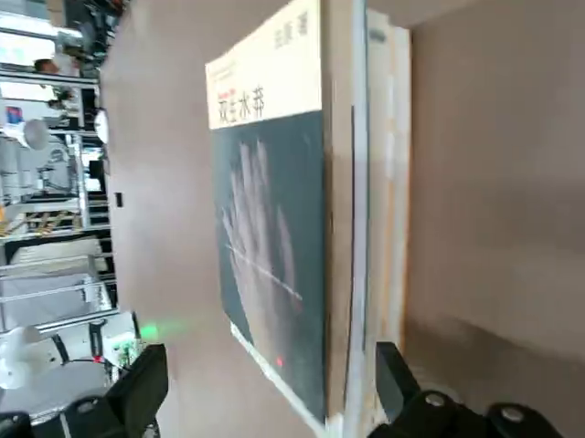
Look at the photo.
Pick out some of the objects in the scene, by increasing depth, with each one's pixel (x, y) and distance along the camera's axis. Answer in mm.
- book: [265, 99], 199 mm
- small black object: [57, 339], 1157 mm
- small black object: [94, 328], 1215 mm

